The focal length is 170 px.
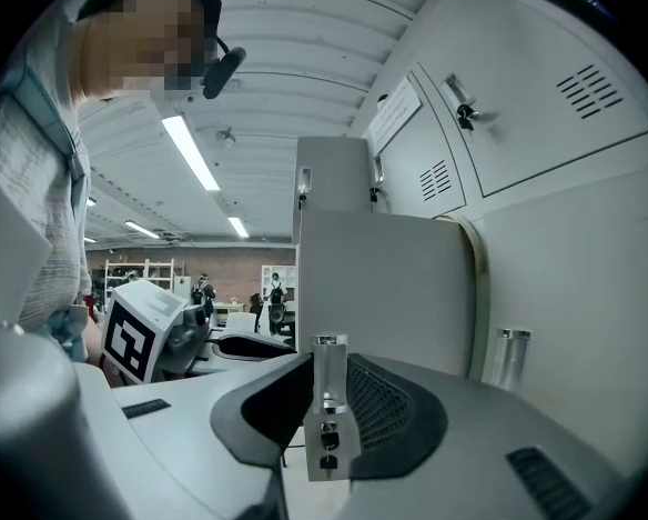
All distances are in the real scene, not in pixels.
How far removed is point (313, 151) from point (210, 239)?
4.877 metres

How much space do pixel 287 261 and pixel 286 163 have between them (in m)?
3.022

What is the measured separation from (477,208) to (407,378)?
268 millimetres

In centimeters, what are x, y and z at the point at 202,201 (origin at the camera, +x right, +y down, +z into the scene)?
(-239.4, -117.5, 284.2)

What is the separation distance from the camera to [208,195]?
2.630m

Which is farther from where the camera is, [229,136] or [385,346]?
[229,136]

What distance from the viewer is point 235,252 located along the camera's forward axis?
4504 millimetres

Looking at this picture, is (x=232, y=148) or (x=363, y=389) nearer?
(x=363, y=389)

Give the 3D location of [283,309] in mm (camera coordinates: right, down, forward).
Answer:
(-1037, 1251, 4095)

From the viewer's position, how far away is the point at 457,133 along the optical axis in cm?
20.9

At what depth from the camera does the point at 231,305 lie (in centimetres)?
433.9

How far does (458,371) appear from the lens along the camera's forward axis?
17.8 cm

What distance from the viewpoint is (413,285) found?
193 mm

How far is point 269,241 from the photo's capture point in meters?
4.557

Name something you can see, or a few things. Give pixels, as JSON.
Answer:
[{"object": "keyhole", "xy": [328, 425]}]

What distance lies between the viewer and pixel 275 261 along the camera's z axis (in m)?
4.710

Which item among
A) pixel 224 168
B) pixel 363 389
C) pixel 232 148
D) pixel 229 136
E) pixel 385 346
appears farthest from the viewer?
pixel 224 168

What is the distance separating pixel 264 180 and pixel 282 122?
1122mm
